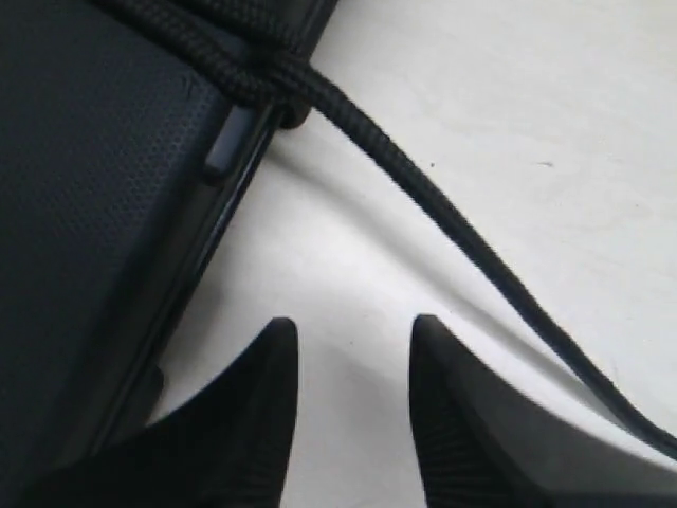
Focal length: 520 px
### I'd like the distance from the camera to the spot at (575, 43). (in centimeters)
It's 19.5 cm away.

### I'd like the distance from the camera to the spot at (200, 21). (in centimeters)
It's 12.4 cm away.

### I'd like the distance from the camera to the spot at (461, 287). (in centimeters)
It's 18.1 cm away.

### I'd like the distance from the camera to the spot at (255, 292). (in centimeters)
It's 17.9 cm away.

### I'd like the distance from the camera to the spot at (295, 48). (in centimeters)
It's 12.6 cm away.

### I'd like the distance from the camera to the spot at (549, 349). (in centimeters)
It's 17.9 cm away.

